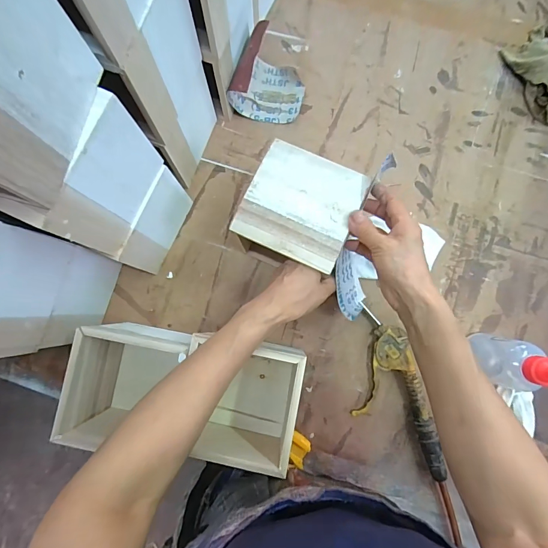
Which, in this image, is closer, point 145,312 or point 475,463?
point 475,463

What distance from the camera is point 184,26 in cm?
34.5

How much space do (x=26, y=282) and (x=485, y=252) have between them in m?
0.552

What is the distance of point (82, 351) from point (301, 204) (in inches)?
11.19

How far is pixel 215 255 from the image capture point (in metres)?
0.493

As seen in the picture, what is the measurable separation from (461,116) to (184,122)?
1.300 ft

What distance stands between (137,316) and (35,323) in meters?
0.146

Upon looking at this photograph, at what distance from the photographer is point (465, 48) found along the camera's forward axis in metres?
0.530

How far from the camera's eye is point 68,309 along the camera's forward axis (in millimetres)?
399

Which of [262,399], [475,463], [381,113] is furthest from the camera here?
[381,113]

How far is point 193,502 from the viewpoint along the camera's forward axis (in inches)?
17.10

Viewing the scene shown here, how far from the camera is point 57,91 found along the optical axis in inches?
9.02

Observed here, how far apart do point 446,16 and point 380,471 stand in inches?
26.45

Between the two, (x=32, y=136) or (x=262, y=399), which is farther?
(x=262, y=399)

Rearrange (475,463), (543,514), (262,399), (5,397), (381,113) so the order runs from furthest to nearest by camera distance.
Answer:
(5,397), (381,113), (262,399), (475,463), (543,514)

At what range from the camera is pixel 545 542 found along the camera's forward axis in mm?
235

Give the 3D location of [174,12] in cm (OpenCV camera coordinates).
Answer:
(-9.1, -23.8, 31.9)

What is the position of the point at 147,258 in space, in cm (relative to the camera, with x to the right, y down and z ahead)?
(-16.0, -1.9, 44.6)

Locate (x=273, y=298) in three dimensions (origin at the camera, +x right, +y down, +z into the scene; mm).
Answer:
(0, 24, 345)

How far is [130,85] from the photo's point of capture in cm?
29.3

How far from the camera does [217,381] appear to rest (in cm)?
29.0

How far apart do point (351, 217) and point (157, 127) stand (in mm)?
219

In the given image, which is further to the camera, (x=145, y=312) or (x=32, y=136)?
(x=145, y=312)
